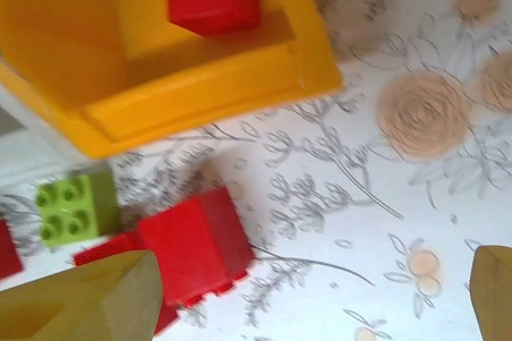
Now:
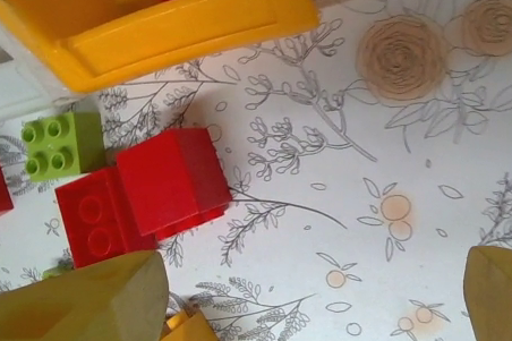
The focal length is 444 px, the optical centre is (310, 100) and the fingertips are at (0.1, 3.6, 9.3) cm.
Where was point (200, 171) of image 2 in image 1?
[223, 232]
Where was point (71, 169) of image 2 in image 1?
[88, 233]
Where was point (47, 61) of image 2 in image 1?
[63, 132]
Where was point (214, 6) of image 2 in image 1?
[237, 73]
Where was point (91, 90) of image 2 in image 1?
[107, 155]
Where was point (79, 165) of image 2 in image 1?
[97, 230]
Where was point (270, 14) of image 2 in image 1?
[293, 80]
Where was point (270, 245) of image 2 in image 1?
[296, 303]
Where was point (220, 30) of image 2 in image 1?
[241, 95]
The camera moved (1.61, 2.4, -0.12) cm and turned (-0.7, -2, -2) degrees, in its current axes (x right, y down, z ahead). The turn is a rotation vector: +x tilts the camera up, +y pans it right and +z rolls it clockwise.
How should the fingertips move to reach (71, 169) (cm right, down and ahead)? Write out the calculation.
Same point in image 1: (88, 233)
Lens distortion: small
Without the rotation = (88, 233) rotated by (0.7, 2, 2) degrees = (103, 218)
Shift in y = 218 - 169 = 49 px
Pixels from centre = 218 - 100 = 118 px
Depth = (focal length * move down - pixels from centre * move ahead) / shift = (444 * 2.4 - 118 * (-0.12)) / 49 = (1065.6 - (-14.16)) / 49 = 1079.76 / 49 = 22.0 cm
Right of the camera = (x - centre x) * depth / focal length = (71 - 310) * 22.0 / 444 = -11.8 cm
Down from the camera = (y - centre y) * depth / focal length = (169 - 100) * 22.0 / 444 = 3.4 cm
From the fingertips = (right, down, depth) - fingertips = (-11.8, 3.4, 22.0) - (0.1, 3.6, 9.3) = (-11.9, -0.2, 12.7) cm
Between the fingers? no
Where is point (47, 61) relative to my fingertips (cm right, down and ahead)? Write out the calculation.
Same point in image 1: (63, 132)
Lens distortion: small
Without the rotation = (63, 132) rotated by (0.7, 2, 2) degrees = (82, 118)
Shift in y = 118 - 61 = 57 px
Pixels from centre = 118 - 100 = 18 px
Depth = (focal length * move down - pixels from centre * move ahead) / shift = (444 * 2.4 - 18 * (-0.12)) / 57 = (1065.6 - (-2.16)) / 57 = 1067.76 / 57 = 18.7 cm
Right of the camera ~ -11.2 cm
Down from the camera ~ -1.7 cm
From the fingertips = (right, down, depth) - fingertips = (-11.2, -1.7, 18.7) - (0.1, 3.6, 9.3) = (-11.3, -5.3, 9.4) cm
Between the fingers? no
